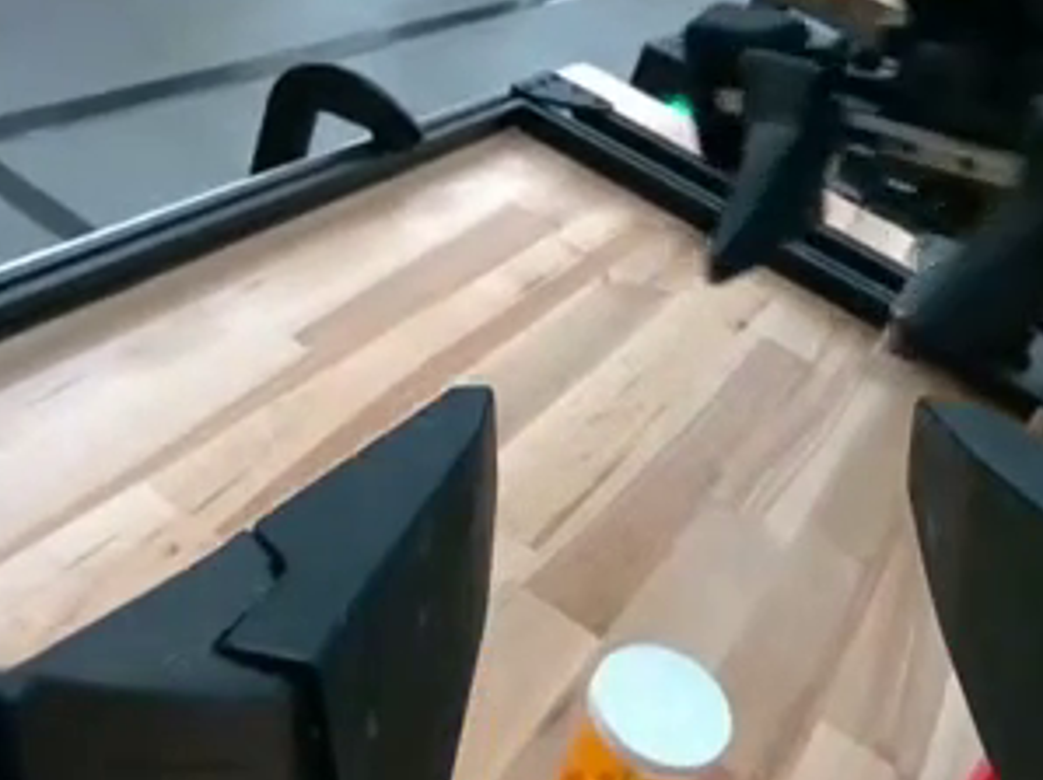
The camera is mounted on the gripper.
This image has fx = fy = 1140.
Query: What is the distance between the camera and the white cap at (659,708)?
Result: About 34.5 centimetres from the camera.
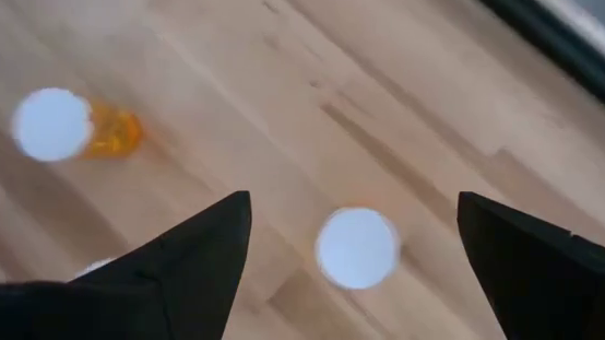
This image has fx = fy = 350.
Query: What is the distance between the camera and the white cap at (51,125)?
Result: About 21.5 centimetres from the camera.
